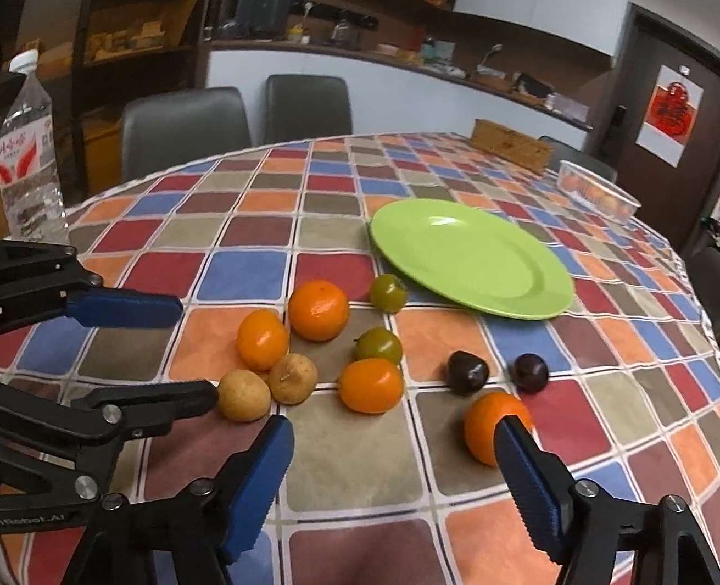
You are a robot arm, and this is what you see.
> Between the spot at <502, 156> and the spot at <458, 287>, which is further from where the shot was taken?
the spot at <502, 156>
> Distance of the spot at <572, 357> from the lens? Round it.
9 inches
> the depth at the spot at <210, 374>? Round it.
7 inches
> the spot at <243, 405> or the spot at <386, 285> nearer to camera
the spot at <243, 405>
